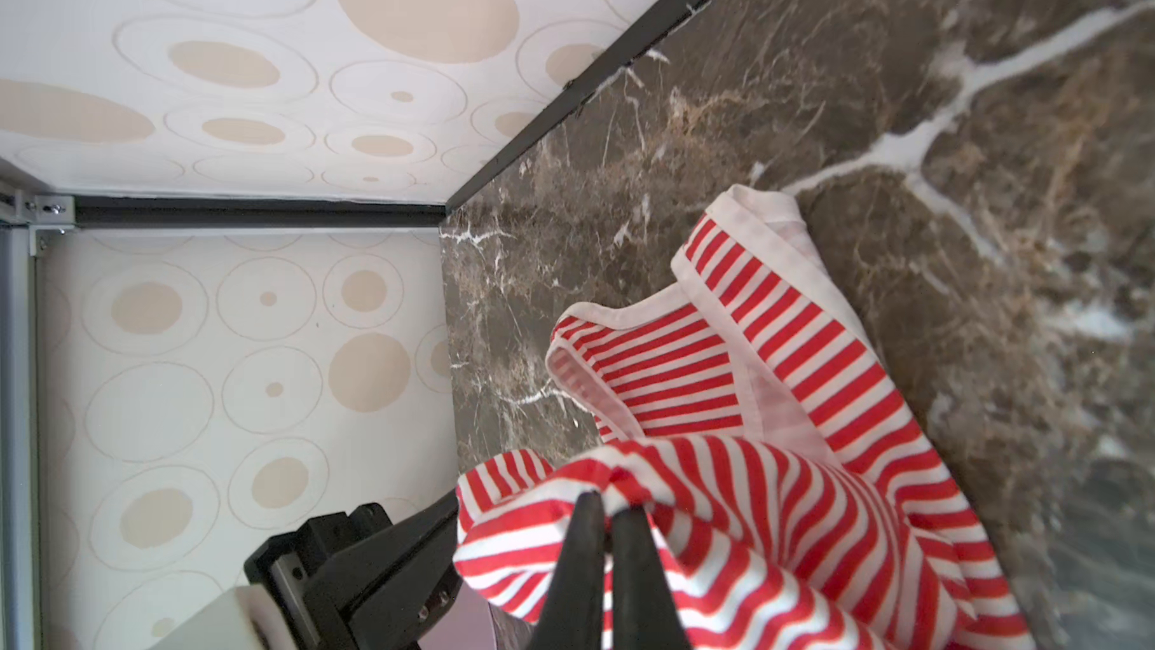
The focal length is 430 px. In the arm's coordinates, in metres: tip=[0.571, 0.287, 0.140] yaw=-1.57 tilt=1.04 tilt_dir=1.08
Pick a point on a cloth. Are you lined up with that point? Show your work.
Cloth: pixel (820, 537)
Going straight down, the gripper lands at: (837, 415)
Offset right in the image ≈ 0.015 m, after correcting for the viewing angle (in raw pixels, the point is left of the landing spot)
Offset up in the image ≈ -0.018 m
Image right, in the arm's axes = (cos(yaw), sin(yaw)) = (cos(-1.57), sin(-1.57)) = (0.001, -1.000)
Image up, in the arm's axes = (-sin(yaw), cos(yaw)) = (1.000, 0.001)
Move = offset right × image right + offset up × image up = 0.015 × (0.001, -1.000) + (-0.018) × (1.000, 0.001) = (-0.018, -0.015) m
New position = tip + move = (0.571, 0.287) + (-0.018, -0.015) = (0.553, 0.272) m
Length of the move = √((-0.018)² + (-0.015)²) = 0.023 m
Lined up (within 0.02 m)? 0.023 ≥ 0.02, so no
